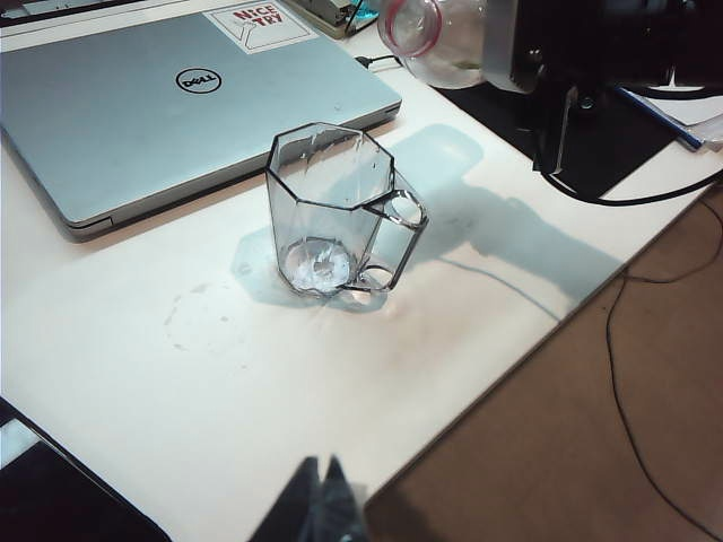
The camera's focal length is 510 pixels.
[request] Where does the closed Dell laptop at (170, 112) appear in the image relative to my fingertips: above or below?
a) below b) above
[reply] b)
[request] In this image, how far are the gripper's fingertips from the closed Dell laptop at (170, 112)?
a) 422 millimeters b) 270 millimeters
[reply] a)
